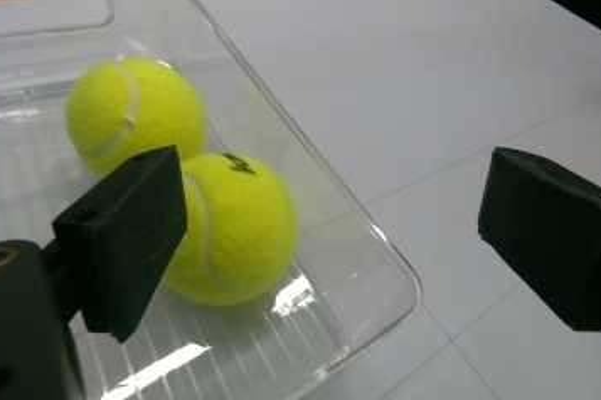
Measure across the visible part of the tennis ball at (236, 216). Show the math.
Physical size ~ 6.3 cm
Endpoints: (223, 302), (246, 156)
Apparent size = sqrt((246 - 223)**2 + (302 - 156)**2) = 148 px
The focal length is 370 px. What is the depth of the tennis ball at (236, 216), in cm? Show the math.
Depth = focal length * physical size / apparent size = 370 * 6.3 / 148 = 15.8 cm
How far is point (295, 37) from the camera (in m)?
0.346
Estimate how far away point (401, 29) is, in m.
0.401
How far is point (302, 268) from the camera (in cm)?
20.0
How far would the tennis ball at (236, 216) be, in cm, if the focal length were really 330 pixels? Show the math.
Depth = focal length * physical size / apparent size = 330 * 6.3 / 148 = 14.0 cm
